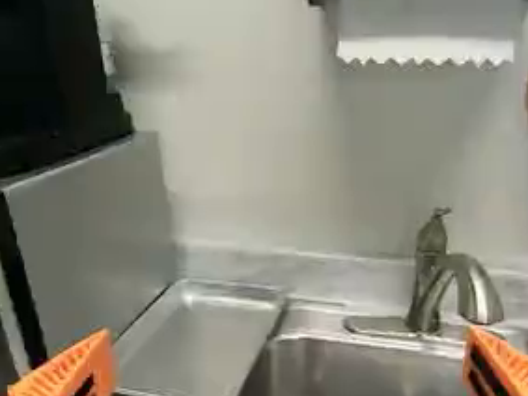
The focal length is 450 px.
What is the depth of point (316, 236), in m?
0.863
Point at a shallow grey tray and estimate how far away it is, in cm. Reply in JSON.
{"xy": [187, 352], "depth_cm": 73.6}
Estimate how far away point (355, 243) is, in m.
0.850
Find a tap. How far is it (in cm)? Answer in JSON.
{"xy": [474, 305], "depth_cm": 51.2}
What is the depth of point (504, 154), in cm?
72.7
